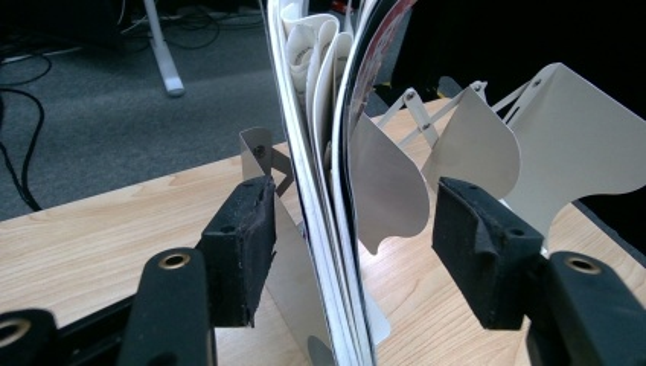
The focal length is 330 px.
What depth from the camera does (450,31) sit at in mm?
1288

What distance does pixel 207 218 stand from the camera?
0.36 meters

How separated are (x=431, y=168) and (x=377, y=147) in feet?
0.55

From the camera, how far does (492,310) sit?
0.243ft

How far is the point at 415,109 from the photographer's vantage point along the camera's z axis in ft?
1.04

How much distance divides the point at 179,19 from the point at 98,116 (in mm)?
801

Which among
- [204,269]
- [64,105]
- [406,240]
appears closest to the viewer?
[204,269]

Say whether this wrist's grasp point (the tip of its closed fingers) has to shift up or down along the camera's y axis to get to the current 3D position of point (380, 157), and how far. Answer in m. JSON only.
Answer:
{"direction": "up", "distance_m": 0.028}

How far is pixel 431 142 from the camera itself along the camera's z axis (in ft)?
1.23

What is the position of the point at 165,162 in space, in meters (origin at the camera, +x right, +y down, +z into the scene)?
(-0.567, -0.076, 1.183)

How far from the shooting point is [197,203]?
0.37 metres

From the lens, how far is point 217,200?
14.74 inches

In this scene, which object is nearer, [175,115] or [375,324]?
[375,324]

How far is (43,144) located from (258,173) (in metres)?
1.35

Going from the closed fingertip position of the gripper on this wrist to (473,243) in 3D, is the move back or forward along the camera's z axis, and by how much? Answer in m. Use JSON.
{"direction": "back", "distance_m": 0.033}

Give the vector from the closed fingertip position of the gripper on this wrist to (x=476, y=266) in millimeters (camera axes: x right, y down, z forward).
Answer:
(27, 12, -34)

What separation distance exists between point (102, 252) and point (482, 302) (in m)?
0.35

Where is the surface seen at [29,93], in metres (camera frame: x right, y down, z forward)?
(-1.160, -0.355, 1.297)

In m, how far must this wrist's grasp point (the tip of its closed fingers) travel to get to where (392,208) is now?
0.17

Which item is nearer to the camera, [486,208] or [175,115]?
[486,208]

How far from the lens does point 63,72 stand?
1.40m

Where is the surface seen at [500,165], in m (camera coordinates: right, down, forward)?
(0.163, -0.017, 0.303)

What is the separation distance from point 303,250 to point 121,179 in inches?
45.73

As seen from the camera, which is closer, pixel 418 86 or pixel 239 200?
pixel 239 200

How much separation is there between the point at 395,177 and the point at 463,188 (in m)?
0.16

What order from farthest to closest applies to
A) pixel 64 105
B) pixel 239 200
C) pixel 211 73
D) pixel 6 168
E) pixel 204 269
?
pixel 211 73 → pixel 64 105 → pixel 6 168 → pixel 239 200 → pixel 204 269

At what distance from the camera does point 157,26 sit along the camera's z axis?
4.852ft
